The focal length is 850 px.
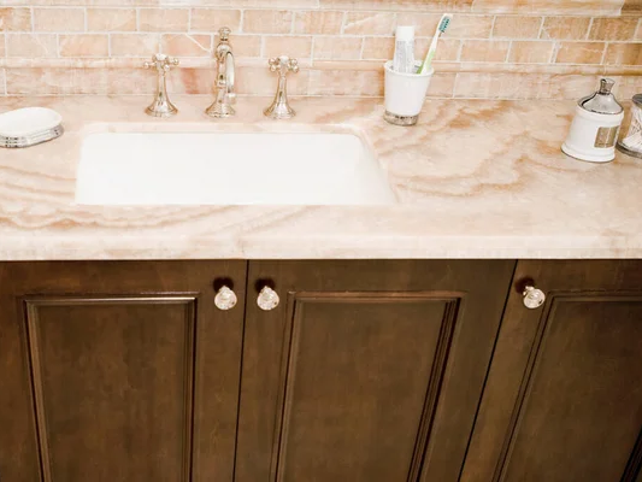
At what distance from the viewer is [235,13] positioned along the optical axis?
1699 millimetres

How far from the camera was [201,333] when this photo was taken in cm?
137

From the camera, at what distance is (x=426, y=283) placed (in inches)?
54.1

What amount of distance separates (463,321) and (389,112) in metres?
0.49

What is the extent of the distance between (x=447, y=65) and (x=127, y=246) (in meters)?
0.90

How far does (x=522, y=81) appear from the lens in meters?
1.88

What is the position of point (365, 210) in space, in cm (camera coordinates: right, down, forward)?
(7, -5, 135)

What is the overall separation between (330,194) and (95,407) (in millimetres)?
619

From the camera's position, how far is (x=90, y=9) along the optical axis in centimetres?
164

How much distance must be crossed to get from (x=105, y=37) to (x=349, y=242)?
29.1 inches

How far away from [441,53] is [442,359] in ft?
2.30

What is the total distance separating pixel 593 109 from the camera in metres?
1.58

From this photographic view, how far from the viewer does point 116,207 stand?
4.24ft

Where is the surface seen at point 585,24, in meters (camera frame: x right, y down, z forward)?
(0.57, -0.47, 1.84)

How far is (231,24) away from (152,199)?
0.39 metres

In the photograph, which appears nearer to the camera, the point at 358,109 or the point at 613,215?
the point at 613,215

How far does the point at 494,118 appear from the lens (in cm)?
179

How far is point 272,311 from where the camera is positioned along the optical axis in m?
1.37

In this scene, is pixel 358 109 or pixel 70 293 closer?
pixel 70 293

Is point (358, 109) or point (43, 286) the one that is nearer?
point (43, 286)

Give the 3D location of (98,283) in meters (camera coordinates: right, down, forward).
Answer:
(-0.34, 0.06, 1.29)
